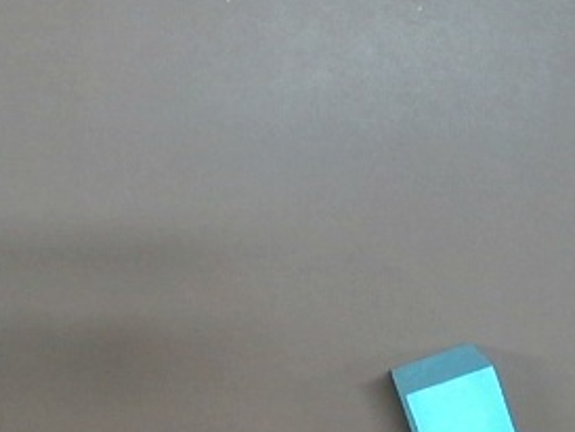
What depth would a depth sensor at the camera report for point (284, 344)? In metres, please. 0.605
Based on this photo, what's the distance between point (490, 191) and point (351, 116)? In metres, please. 0.114
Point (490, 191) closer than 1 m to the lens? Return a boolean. true
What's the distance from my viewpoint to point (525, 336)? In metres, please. 0.614
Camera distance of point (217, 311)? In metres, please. 0.599
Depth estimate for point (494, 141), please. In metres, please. 0.596
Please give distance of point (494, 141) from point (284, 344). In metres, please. 0.211
